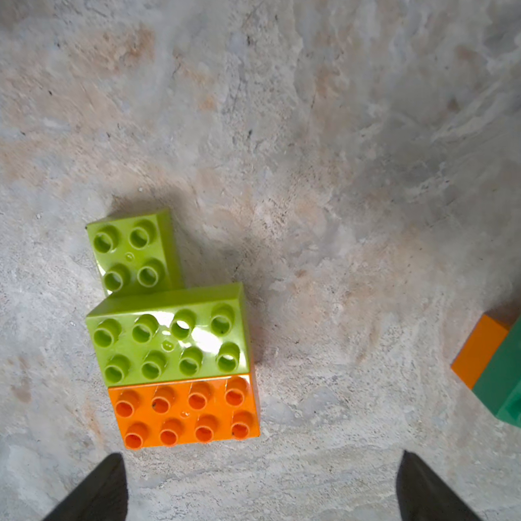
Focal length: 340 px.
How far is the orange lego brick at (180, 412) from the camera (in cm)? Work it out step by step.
Physical size ≈ 6.3 cm
Edge pixels: (116, 419), (259, 404)
Size in the image = √((259 − 116)² + (419 − 404)²) = 144 px
Distance = focal length × physical size / size in the image = 340 × 6.3 / 144 = 14.9 cm
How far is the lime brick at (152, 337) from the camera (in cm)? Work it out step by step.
Physical size ≈ 6.4 cm
Edge pixels: (93, 343), (247, 328)
Size in the image = √((247 − 93)² + (343 − 328)²) = 155 px
Distance = focal length × physical size / size in the image = 340 × 6.4 / 155 = 14.0 cm
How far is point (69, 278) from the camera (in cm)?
17.6
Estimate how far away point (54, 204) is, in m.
0.166
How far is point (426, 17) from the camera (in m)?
0.141
